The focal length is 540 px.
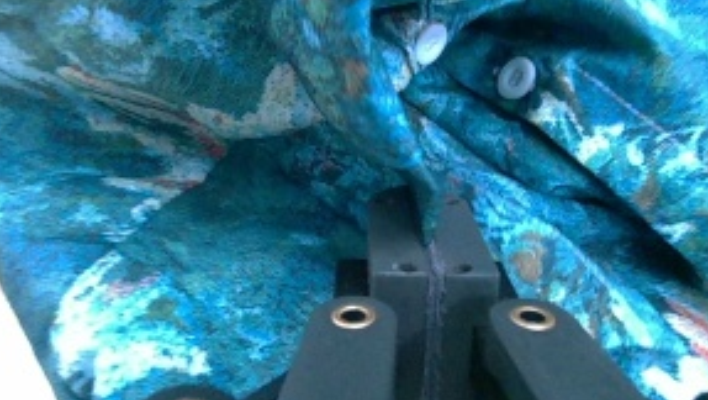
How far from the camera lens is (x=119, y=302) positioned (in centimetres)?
9.4

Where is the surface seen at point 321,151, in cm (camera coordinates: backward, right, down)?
(-12.2, -0.7, -1.1)

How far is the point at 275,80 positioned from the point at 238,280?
43 mm

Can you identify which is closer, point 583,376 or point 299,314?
point 583,376

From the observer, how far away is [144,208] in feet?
0.37

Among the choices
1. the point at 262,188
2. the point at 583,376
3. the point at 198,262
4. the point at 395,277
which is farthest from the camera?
the point at 262,188

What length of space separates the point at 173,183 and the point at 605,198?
0.11m

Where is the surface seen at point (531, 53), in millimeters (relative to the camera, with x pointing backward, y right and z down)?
(-143, 48, -40)

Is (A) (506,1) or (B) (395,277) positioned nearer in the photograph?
(B) (395,277)

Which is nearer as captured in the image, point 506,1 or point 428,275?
point 428,275

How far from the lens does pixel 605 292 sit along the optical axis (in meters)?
0.11

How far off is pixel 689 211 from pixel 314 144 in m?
0.09

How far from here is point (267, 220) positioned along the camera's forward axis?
0.12 meters

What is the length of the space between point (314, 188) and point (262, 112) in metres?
0.03

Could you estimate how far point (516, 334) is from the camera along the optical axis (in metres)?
0.07

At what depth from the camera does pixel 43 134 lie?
11.4 cm

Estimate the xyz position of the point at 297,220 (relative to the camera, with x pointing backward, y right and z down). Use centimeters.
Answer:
(-12.2, -1.3, 0.5)

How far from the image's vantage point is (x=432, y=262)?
0.08 m

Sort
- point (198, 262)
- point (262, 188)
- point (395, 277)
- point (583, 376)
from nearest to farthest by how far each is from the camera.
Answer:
1. point (583, 376)
2. point (395, 277)
3. point (198, 262)
4. point (262, 188)

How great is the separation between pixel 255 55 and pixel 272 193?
32 mm

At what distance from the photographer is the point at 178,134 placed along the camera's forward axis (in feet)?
0.40

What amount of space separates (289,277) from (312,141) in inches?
1.29

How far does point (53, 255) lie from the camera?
0.10m
